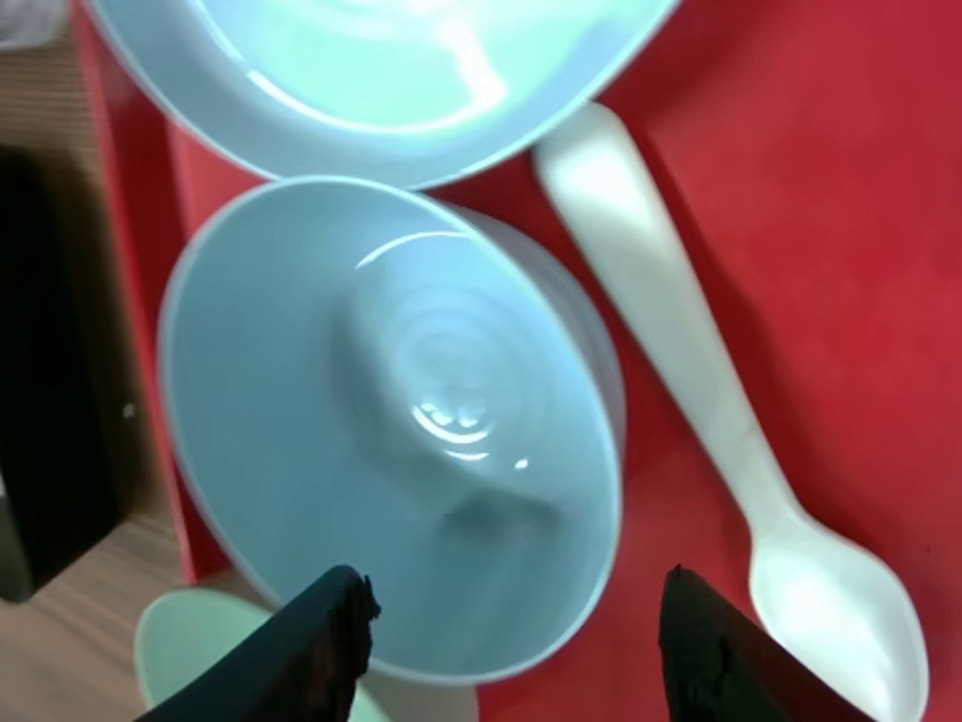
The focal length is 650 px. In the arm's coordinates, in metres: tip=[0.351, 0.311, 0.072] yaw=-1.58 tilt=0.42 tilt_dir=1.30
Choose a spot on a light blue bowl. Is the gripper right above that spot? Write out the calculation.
Light blue bowl: pixel (387, 410)
Spot straight below the gripper: (636, 408)
Offset right in the picture ≈ -0.075 m
Offset up in the picture ≈ -0.013 m
Picture right, in the arm's axes = (cos(yaw), sin(yaw)) = (cos(-1.58), sin(-1.58)) = (-0.009, -1.000)
Picture up, in the arm's axes = (-sin(yaw), cos(yaw)) = (1.000, -0.009)
Move = offset right × picture right + offset up × picture up = -0.075 × (-0.009, -1.000) + (-0.013) × (1.000, -0.009) = (-0.012, 0.075) m
New position = tip + move = (0.351, 0.311) + (-0.012, 0.075) = (0.339, 0.386) m
Distance to move = √((-0.012)² + 0.075²) = 0.076 m
Lined up (within 0.02 m)? 0.076 ≥ 0.02, so no
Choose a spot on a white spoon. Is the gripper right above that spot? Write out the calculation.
White spoon: pixel (718, 430)
Spot straight below the gripper: (636, 408)
Offset right in the picture ≈ 0.020 m
Offset up in the picture ≈ 0.002 m
Picture right, in the arm's axes = (cos(yaw), sin(yaw)) = (cos(-1.58), sin(-1.58)) = (-0.009, -1.000)
Picture up, in the arm's axes = (-sin(yaw), cos(yaw)) = (1.000, -0.009)
Move = offset right × picture right + offset up × picture up = 0.020 × (-0.009, -1.000) + 0.002 × (1.000, -0.009) = (0.002, -0.020) m
New position = tip + move = (0.351, 0.311) + (0.002, -0.020) = (0.353, 0.291) m
Distance to move = √(0.002² + (-0.020)²) = 0.02010 m
Lined up (within 0.02 m)? 0.02010 ≥ 0.02, so no
